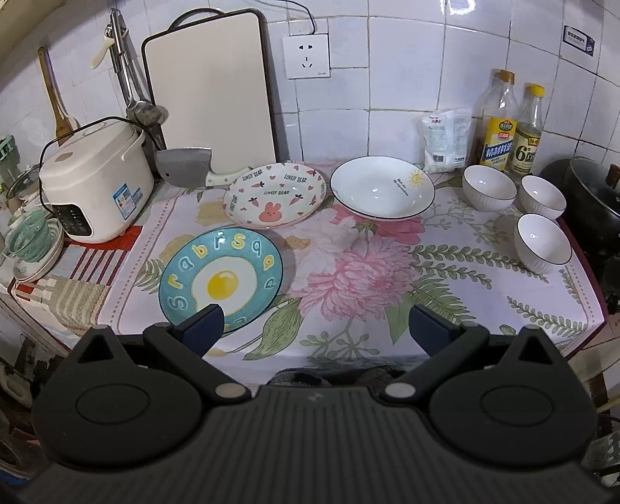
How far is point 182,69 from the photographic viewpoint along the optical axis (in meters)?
0.488

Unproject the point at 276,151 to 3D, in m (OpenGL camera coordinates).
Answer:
(-0.081, 0.193, -0.607)

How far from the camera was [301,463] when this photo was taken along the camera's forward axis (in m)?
0.040

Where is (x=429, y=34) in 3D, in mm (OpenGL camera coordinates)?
(229, 404, -430)

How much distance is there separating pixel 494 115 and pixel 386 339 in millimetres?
509

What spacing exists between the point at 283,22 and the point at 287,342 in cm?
56.4

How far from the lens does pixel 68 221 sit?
17.96 inches

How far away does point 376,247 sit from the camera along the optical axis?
0.478 metres

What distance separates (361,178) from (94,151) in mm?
558

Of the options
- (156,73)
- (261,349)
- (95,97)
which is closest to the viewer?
(261,349)

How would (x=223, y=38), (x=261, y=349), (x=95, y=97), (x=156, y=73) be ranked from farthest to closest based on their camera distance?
(x=95, y=97) > (x=156, y=73) > (x=223, y=38) > (x=261, y=349)

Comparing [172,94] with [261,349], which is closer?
[261,349]

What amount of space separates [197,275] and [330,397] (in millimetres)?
445

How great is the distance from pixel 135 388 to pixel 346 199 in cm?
52.6

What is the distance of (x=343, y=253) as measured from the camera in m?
0.475

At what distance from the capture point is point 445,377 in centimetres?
6.5

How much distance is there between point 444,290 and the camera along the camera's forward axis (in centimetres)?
40.4

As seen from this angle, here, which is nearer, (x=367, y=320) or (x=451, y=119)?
(x=367, y=320)

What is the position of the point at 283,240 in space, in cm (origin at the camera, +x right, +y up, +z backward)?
(-5.2, -0.2, -50.4)

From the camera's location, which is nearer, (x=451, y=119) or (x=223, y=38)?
(x=223, y=38)

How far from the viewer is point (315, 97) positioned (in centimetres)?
56.1

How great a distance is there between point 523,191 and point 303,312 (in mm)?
500

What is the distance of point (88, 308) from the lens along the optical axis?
1.382ft
